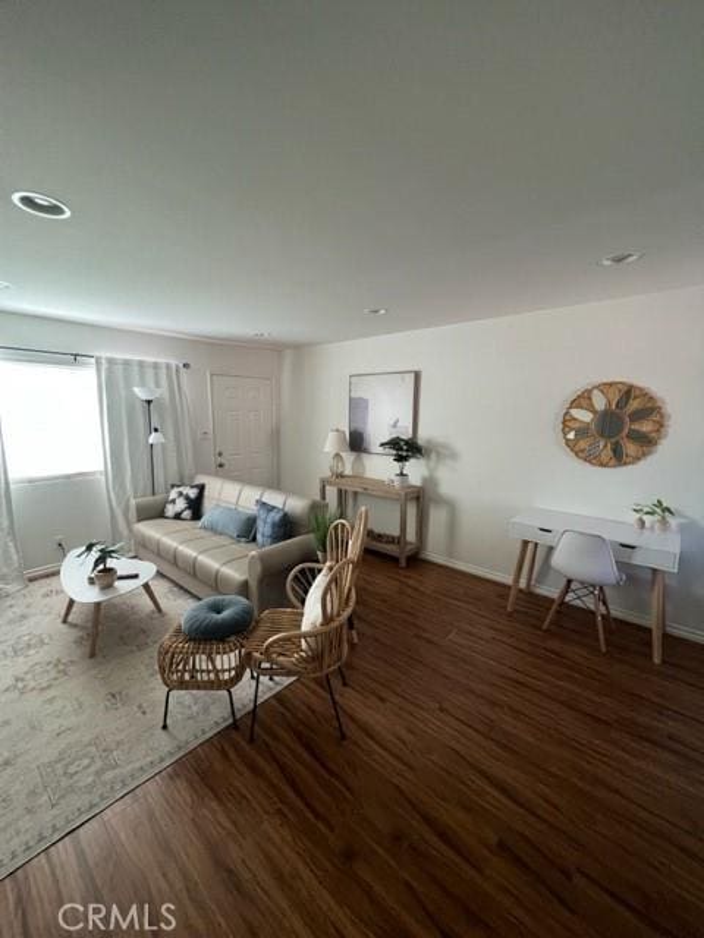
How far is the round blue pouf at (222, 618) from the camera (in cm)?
184.7
